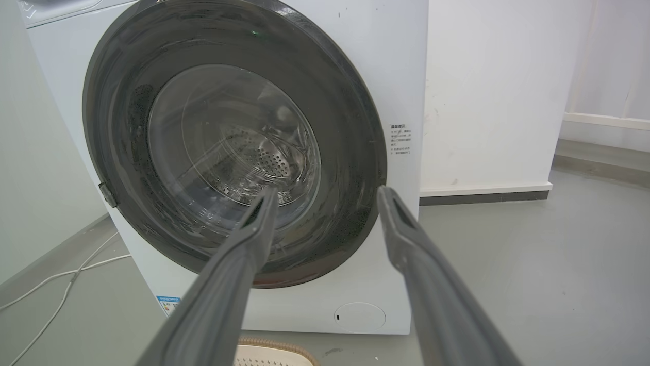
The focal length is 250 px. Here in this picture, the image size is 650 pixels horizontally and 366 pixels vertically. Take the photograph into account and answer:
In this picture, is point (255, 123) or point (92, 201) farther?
point (92, 201)

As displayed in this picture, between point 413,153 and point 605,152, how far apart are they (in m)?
1.463

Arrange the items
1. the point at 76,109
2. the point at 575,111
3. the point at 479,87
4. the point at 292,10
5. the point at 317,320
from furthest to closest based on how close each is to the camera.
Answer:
the point at 575,111 → the point at 479,87 → the point at 317,320 → the point at 76,109 → the point at 292,10

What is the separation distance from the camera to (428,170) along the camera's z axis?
102.3 centimetres

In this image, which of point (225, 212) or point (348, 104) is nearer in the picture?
point (348, 104)

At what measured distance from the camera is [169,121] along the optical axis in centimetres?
42.8

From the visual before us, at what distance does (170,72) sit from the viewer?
37.3 cm

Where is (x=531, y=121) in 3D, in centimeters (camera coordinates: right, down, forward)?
(73.8, -21.9, 89.4)

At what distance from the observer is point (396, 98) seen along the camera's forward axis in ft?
1.162

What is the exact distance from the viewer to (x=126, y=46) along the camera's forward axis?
0.345 metres

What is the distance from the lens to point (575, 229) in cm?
83.4

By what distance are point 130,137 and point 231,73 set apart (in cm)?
21.1

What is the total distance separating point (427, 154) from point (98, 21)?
982 mm

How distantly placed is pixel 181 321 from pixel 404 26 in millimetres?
371

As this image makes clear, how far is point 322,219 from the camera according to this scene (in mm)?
432

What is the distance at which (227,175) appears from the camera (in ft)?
1.618

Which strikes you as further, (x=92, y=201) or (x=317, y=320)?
(x=92, y=201)

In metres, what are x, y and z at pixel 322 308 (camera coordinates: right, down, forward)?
(-0.006, 0.279, 0.570)

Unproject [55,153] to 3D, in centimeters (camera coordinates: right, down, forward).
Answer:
(-114.4, -12.3, 102.5)

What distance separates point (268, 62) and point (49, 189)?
1318mm

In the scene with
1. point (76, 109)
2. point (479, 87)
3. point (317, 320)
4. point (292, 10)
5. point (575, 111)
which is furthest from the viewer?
point (575, 111)

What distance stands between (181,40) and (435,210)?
1.013 m

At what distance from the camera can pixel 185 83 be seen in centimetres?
38.9
